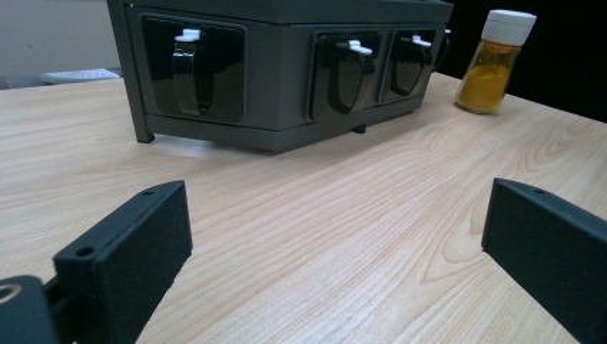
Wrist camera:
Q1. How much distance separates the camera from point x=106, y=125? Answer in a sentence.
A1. The scene depth at point x=106, y=125 is 0.368 metres.

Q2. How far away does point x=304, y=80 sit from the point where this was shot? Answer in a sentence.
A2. The camera is separated from point x=304, y=80 by 0.311 metres.

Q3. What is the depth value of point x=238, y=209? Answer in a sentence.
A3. Point x=238, y=209 lies at roughly 0.266 metres from the camera.

